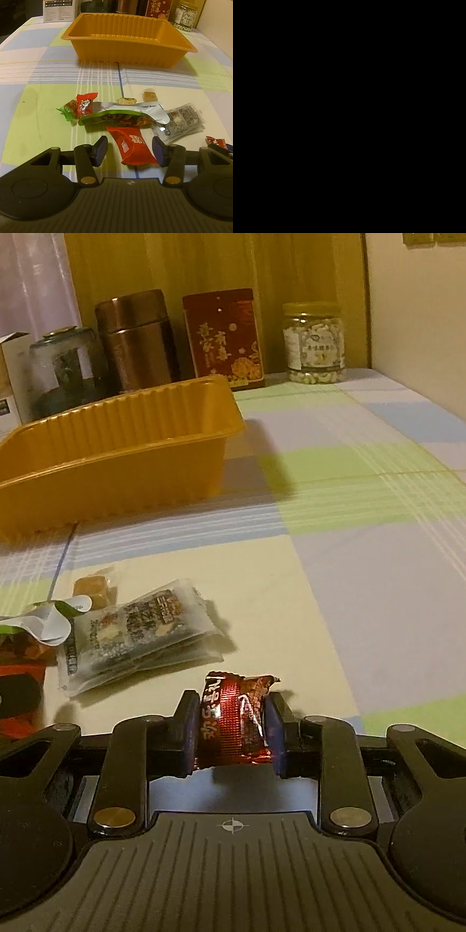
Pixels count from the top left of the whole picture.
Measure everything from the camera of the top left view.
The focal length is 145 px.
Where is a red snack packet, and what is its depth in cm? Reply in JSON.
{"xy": [134, 146], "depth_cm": 14.4}
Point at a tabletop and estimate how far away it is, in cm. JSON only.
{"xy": [38, 107], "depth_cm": 18.6}
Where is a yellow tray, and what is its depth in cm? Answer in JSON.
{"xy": [127, 53], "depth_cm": 27.2}
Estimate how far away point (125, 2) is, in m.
0.457
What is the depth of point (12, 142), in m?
0.139
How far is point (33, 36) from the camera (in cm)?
34.0
